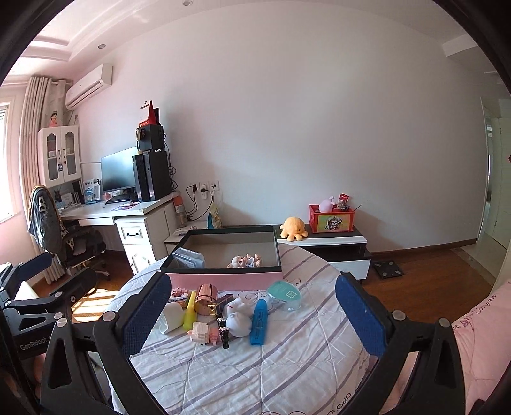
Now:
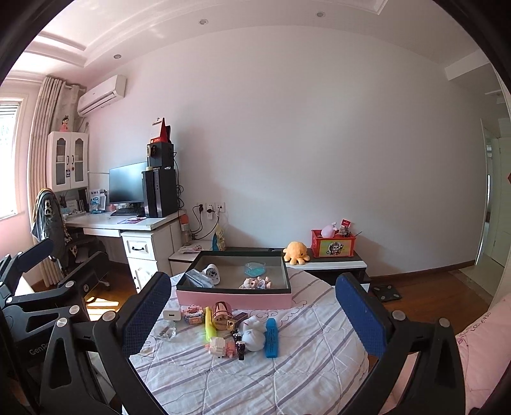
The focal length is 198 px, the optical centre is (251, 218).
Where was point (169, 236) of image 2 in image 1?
[163, 219]
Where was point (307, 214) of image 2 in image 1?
[304, 189]
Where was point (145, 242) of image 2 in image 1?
[139, 227]
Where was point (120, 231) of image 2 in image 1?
[114, 219]
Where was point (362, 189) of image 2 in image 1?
[359, 162]
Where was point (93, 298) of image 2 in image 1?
[94, 288]
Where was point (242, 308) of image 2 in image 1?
[230, 289]
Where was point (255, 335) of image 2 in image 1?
[240, 319]
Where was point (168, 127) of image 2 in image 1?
[157, 109]
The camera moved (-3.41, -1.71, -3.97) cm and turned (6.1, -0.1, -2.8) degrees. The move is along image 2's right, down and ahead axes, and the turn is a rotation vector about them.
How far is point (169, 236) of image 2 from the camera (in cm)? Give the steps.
In image 1: (163, 219)
Lens distortion: too large to triangulate
Depth by eye ≈ 142.3 cm
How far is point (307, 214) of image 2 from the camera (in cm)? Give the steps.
In image 1: (304, 189)
Lens distortion: small
With the camera's turn undone = (304, 189) rotated by (-6.1, 0.1, 2.8) degrees = (305, 213)
Disparity in x = 305 − 307 = -2 px, too small to triangulate
Depth by eye ≈ 158.4 cm
